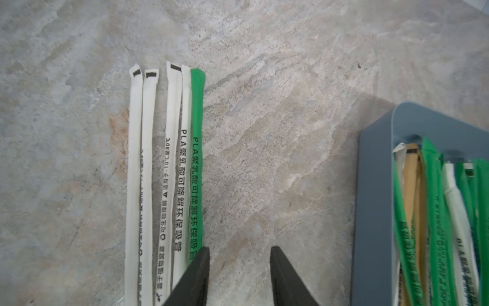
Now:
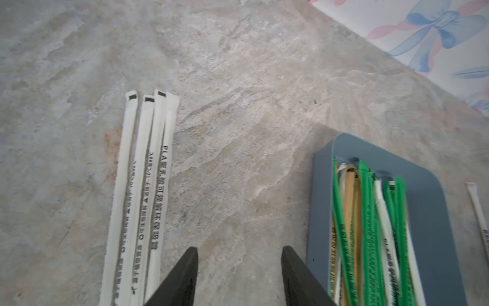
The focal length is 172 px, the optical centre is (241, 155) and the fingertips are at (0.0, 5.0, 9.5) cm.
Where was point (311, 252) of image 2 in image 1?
[358, 254]
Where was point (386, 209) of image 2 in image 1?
[461, 200]
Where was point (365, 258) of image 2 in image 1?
[434, 265]
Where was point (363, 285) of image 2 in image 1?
[431, 298]
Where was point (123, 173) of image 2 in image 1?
[135, 164]
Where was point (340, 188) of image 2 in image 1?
[399, 175]
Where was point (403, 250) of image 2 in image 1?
[485, 254]
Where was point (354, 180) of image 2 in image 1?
[417, 163]
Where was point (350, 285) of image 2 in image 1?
[416, 300]
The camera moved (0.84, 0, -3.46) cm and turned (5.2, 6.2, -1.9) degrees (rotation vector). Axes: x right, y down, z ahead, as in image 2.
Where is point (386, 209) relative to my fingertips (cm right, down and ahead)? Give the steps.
Same point in image 1: (461, 200)
Lens distortion: small
Corrected for the turn = (461, 200) rotated by (-5.2, -6.2, 1.9) degrees = (421, 217)
Disparity in x = 421 − 386 = 35 px
Pixels from centre = 421 − 241 = 180 px
Depth = (focal length × move right − pixels from centre × move ahead) / disparity = (172 × 0.84 − 180 × (-3.46)) / 35 = (144.48 − (-622.8)) / 35 = 767.28 / 35 = 21.9 cm
Right of the camera ≈ 18.6 cm
Down from the camera ≈ 6.5 cm
Offset = (right, down, depth) − fingertips = (18.6, 6.5, 21.9) − (0.0, 5.0, 9.5) = (18.6, 1.5, 12.4) cm
Between the fingers? no
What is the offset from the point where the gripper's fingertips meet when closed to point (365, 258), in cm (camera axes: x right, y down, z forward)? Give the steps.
Same point in image 1: (434, 265)
Lens distortion: small
Corrected for the turn = (434, 265) rotated by (-5.2, -6.2, 1.9) degrees = (403, 281)
Disparity in x = 403 − 365 = 38 px
Pixels from centre = 403 − 241 = 162 px
Depth = (focal length × move right − pixels from centre × move ahead) / disparity = (172 × 0.84 − 162 × (-3.46)) / 38 = (144.48 − (-560.52)) / 38 = 705 / 38 = 18.6 cm
Right of the camera ≈ 13.5 cm
Down from the camera ≈ 10.5 cm
Offset = (right, down, depth) − fingertips = (13.5, 10.5, 18.6) − (0.0, 5.0, 9.5) = (13.5, 5.5, 9.1) cm
Between the fingers? no
